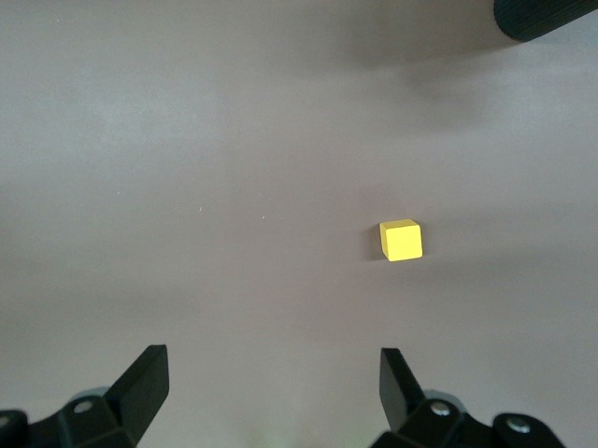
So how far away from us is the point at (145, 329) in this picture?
Somewhere near 24.0 inches.
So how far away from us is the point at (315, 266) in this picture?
Somewhere near 22.9 inches.
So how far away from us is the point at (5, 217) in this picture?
Somewhere near 22.6 inches.
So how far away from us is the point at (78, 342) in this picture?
Somewhere near 24.3 inches.
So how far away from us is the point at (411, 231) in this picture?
Somewhere near 20.5 inches.
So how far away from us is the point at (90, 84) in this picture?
Somewhere near 20.8 inches.
